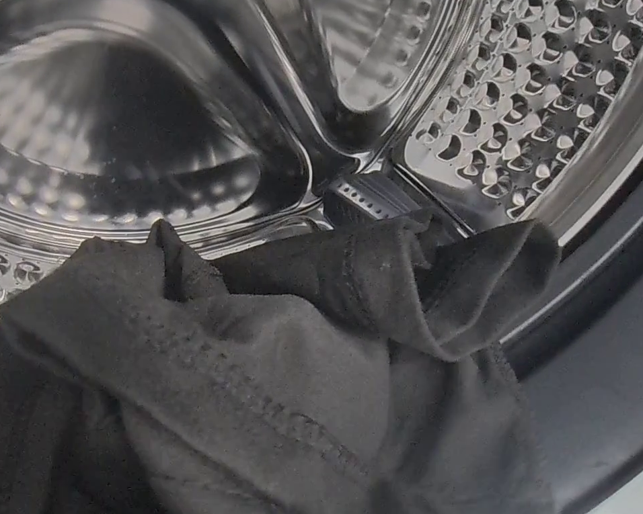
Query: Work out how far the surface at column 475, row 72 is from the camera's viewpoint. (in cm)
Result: 26.6 centimetres
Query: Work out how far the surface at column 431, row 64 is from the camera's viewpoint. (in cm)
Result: 29.6 centimetres
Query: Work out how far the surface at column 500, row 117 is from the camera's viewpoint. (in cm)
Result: 25.0 centimetres
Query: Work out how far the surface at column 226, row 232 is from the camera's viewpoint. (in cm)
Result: 31.6 centimetres
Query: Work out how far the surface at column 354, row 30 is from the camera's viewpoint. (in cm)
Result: 26.0 centimetres
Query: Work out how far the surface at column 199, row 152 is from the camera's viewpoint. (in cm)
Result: 27.2 centimetres
